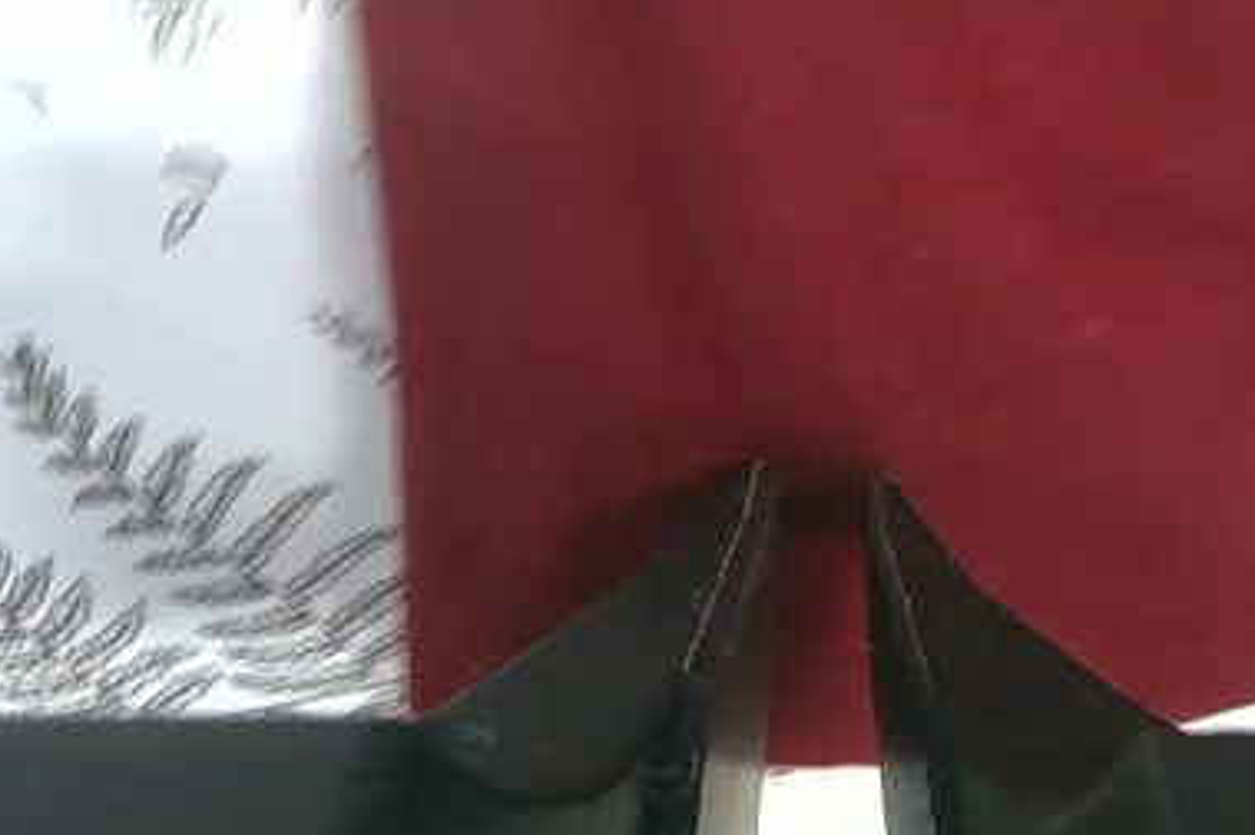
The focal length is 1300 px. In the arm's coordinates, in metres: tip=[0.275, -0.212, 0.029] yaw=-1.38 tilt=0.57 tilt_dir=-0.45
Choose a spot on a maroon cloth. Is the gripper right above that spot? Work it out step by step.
Maroon cloth: pixel (1213, 57)
Going straight down, the gripper lands at: (796, 487)
Offset right in the image ≈ 0.049 m
Offset up in the image ≈ 0.048 m
Image right, in the arm's axes = (cos(yaw), sin(yaw)) = (cos(-1.38), sin(-1.38)) = (0.190, -0.982)
Image up, in the arm's axes = (-sin(yaw), cos(yaw)) = (0.982, 0.190)
Move = offset right * image right + offset up * image up = 0.049 * (0.190, -0.982) + 0.048 * (0.982, 0.190) = (0.056, -0.039) m
Target = tip + move = (0.275, -0.212) + (0.056, -0.039) = (0.331, -0.251) m
Length of the move = sqrt(0.056^2 + (-0.039)^2) = 0.068 m
Lined up (within 0.02 m)? 0.068 >= 0.02, so no
